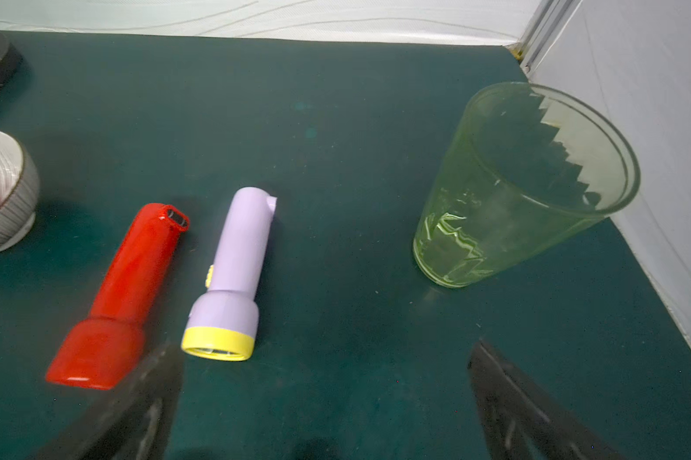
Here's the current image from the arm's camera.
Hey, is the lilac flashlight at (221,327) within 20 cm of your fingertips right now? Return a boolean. true
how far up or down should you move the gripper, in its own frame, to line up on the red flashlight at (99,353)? 7.7 cm down
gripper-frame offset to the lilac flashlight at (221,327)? 6.5 cm to the left, then 7.0 cm down, then 7.0 cm forward
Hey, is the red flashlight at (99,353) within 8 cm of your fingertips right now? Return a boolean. false
